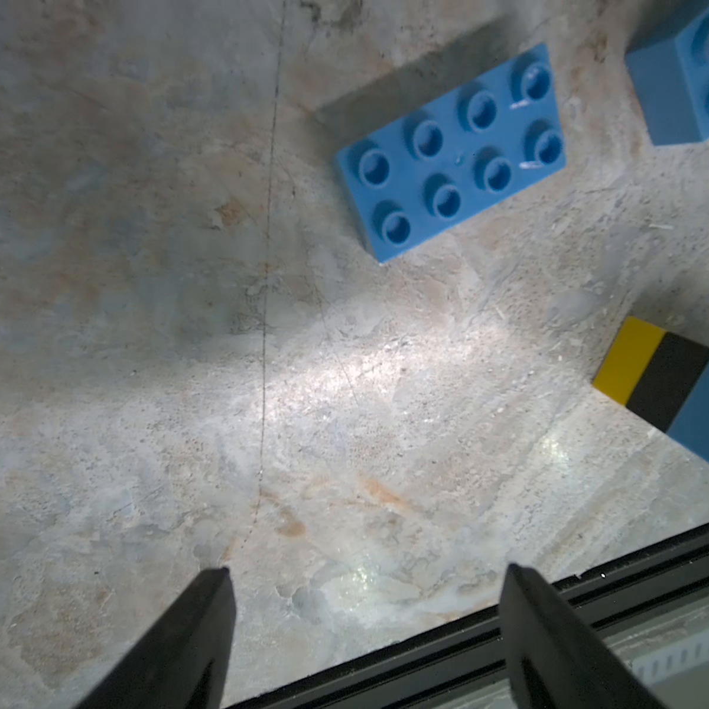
Prompt: Horizontal and vertical move so the jaws point at the long brick at pixel (448, 154)? Round it.
Response: Right: 2 cm, then up: 9 cm.

Prompt: Compute the displacement from the fingertips to the square blue brick at pixel (708, 72) in the end-effector frame. Round it.
Response: Right: 10 cm, then up: 11 cm, then forward: 8 cm.

Prompt: Compute the distance along the gripper's forward axis from the finger tips to the long brick at pixel (448, 154). Round it.
Response: 6 cm.

